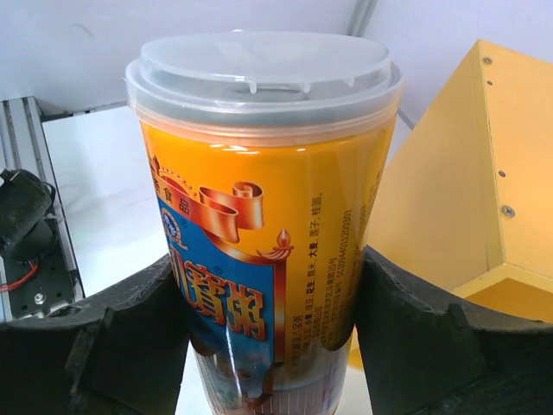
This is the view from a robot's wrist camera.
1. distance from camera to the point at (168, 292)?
about 10.1 centimeters
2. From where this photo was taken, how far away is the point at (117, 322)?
about 7.0 centimeters
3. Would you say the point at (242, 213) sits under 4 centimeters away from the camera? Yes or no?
no
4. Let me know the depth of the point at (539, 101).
about 27.5 centimeters
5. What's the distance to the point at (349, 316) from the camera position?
about 10.9 centimeters
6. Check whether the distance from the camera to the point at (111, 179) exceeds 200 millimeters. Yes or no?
yes
